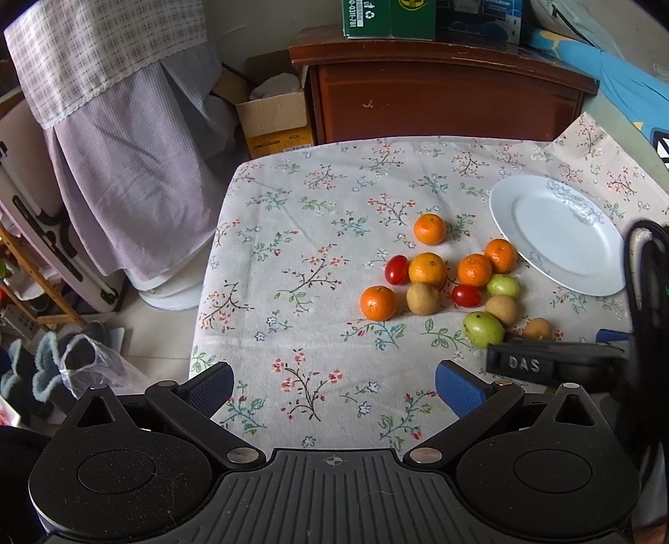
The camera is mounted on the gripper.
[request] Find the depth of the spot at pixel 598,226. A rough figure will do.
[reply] From the viewpoint of this photo, the spot at pixel 598,226 is 30 cm away.
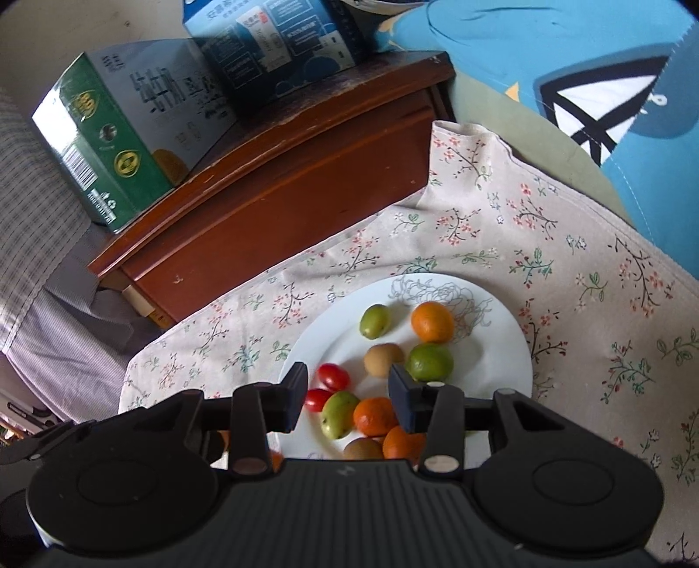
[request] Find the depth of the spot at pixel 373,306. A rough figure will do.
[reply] From the viewpoint of this photo, the spot at pixel 373,306 is 27 cm away.
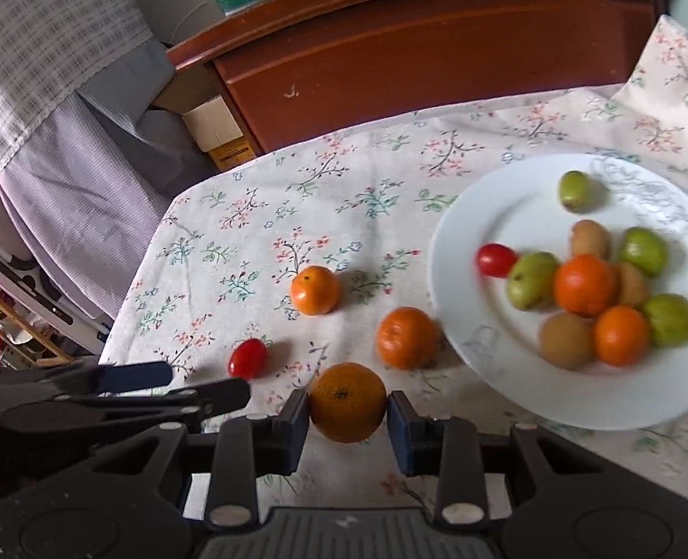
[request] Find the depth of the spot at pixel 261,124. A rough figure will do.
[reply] From the viewpoint of this photo, the spot at pixel 261,124 is 38 cm away.
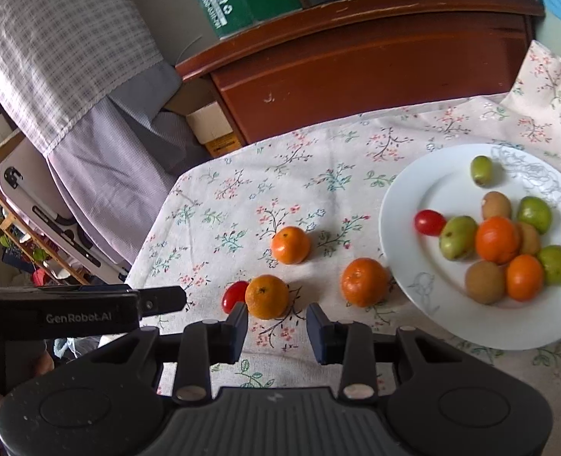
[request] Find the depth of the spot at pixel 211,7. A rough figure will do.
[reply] From the viewpoint of this photo, the spot at pixel 211,7 is 25 cm away.
